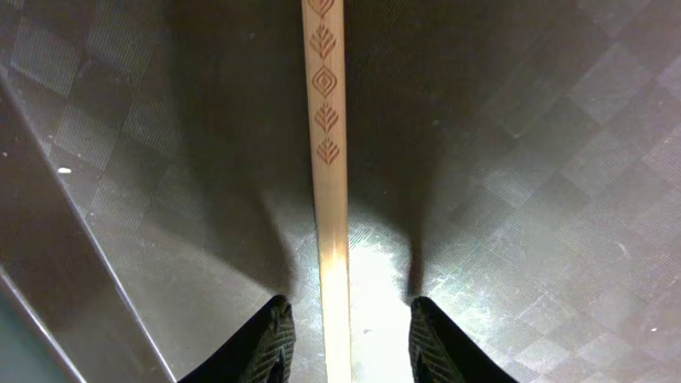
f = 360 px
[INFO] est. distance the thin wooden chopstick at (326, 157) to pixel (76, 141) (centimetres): 6
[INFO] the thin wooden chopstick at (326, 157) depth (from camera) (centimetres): 8
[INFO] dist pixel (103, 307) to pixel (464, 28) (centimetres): 12
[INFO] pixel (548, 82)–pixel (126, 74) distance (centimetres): 9
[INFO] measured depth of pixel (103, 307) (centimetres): 10
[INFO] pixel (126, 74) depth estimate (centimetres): 8
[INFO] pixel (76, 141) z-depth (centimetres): 8
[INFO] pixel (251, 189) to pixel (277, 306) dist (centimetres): 3
